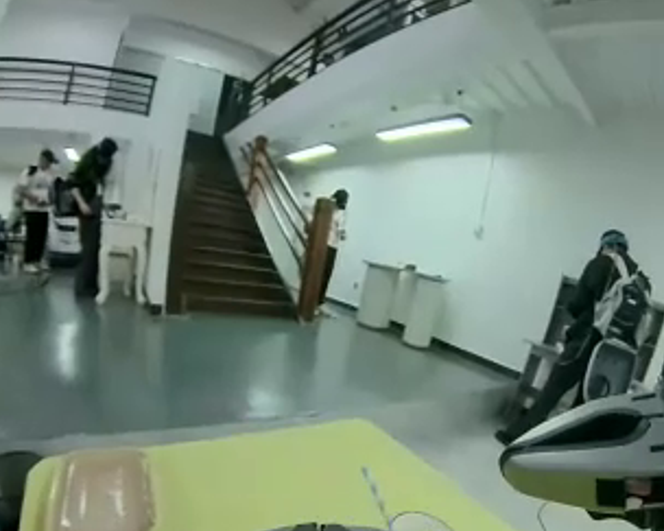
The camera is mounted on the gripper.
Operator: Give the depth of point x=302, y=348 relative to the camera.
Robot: roughly 98.3 in
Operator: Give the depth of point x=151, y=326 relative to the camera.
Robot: roughly 90.2 in
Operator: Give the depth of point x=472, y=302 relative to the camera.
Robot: roughly 128.6 in
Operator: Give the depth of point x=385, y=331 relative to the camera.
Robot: roughly 148.7 in
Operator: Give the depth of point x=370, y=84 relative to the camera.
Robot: roughly 128.5 in
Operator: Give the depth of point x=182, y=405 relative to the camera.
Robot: roughly 51.0 in
